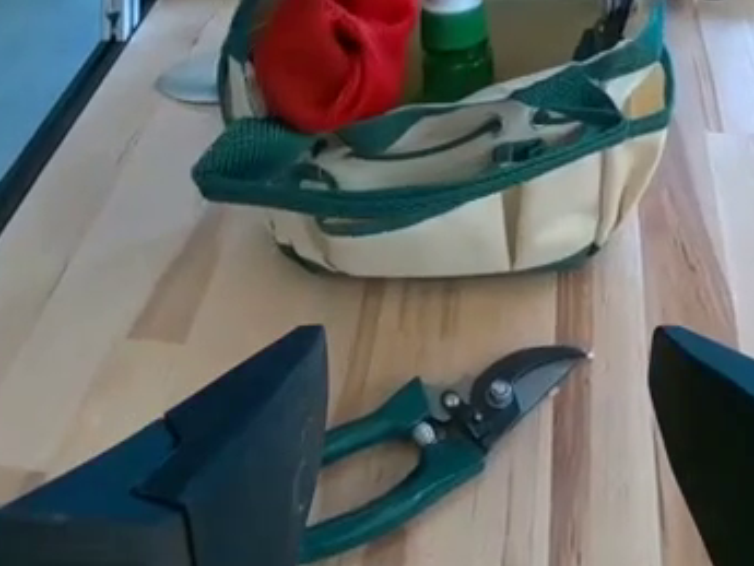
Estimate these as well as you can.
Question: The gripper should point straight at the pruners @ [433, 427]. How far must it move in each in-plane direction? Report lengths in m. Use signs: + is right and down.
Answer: (-0.01, +0.13)

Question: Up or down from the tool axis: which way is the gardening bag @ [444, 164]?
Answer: down

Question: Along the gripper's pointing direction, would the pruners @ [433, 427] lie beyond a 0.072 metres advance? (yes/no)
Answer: yes

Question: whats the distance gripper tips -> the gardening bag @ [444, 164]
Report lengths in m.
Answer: 0.18

